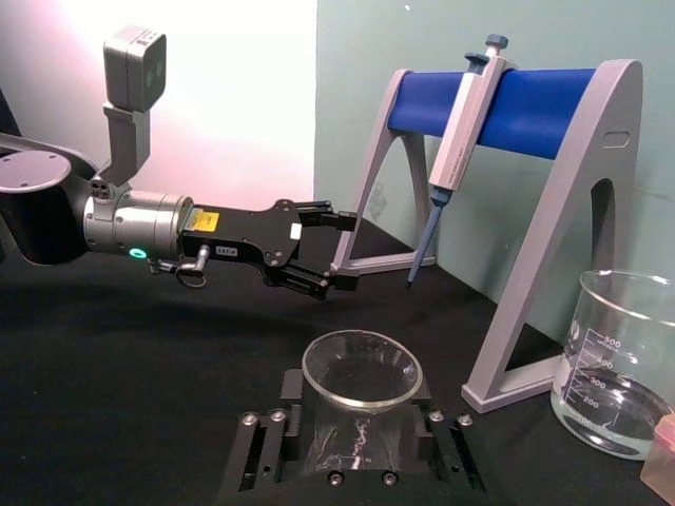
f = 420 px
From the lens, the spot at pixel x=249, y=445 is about 0.128m away.
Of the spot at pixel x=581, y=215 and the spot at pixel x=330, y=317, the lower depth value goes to the spot at pixel x=581, y=215.
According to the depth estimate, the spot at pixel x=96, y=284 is 0.526m from the camera.
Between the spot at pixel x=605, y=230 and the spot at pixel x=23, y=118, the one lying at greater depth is the spot at pixel x=23, y=118.
